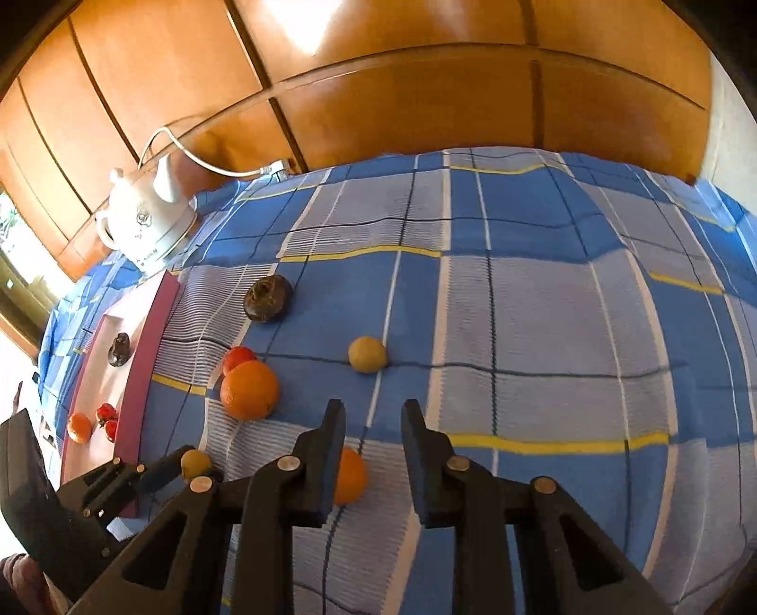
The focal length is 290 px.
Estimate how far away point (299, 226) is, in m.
0.32
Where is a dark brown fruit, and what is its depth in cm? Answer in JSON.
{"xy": [266, 302], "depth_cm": 23.0}
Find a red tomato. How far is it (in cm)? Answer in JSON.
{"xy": [232, 355], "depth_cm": 20.3}
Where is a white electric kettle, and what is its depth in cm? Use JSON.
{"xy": [148, 214], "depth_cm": 32.5}
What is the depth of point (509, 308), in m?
0.19
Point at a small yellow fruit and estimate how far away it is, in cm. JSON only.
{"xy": [366, 353], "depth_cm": 18.3}
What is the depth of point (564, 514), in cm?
5.4
